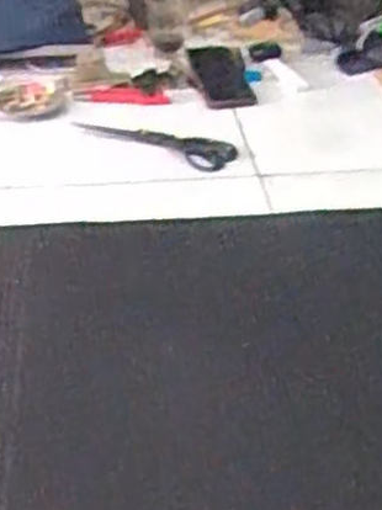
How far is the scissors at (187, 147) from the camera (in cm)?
115.0
